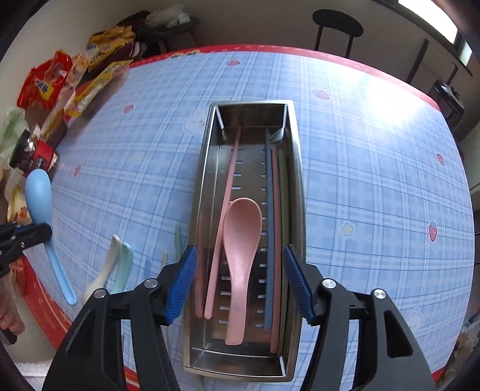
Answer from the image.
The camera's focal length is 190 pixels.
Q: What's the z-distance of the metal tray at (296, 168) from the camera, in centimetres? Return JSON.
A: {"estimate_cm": 16}
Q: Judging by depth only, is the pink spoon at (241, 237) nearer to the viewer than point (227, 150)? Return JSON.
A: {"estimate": true}
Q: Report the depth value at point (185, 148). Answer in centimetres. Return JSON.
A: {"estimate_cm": 23}
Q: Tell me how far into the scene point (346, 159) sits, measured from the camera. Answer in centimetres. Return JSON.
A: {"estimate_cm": 20}
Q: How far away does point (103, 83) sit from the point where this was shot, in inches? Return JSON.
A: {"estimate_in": 11}
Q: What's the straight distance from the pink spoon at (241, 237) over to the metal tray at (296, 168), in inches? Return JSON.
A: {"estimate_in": 3}
